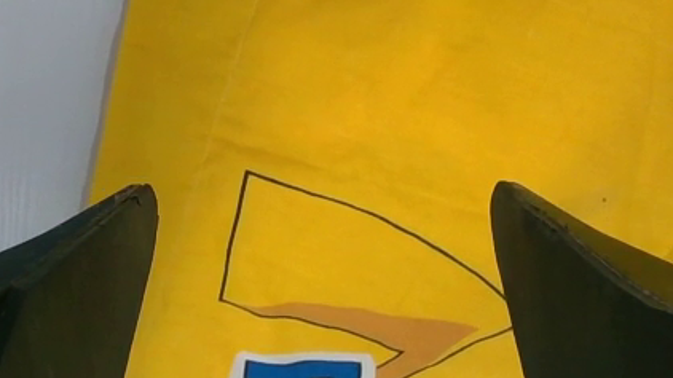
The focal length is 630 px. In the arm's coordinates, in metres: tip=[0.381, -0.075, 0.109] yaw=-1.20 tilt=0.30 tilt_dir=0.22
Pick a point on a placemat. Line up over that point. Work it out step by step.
Placemat: at (469, 19)
Spot straight below the gripper: (312, 34)
Gap right in the picture ≈ 0.057 m
Gap up in the picture ≈ 0.005 m
Picture right, in the arm's axes = (cos(yaw), sin(yaw)) = (cos(-1.20), sin(-1.20)) = (0.362, -0.932)
Picture up, in the arm's axes = (-sin(yaw), cos(yaw)) = (0.932, 0.362)
Move = gap right × picture right + gap up × picture up = 0.057 × (0.362, -0.932) + 0.005 × (0.932, 0.362) = (0.025, -0.051) m
Target = tip + move = (0.381, -0.075) + (0.025, -0.051) = (0.406, -0.126) m
Distance to move = √(0.025² + (-0.051)²) = 0.057 m
Lined up already (within 0.02 m)? 0.057 ≥ 0.02, so no
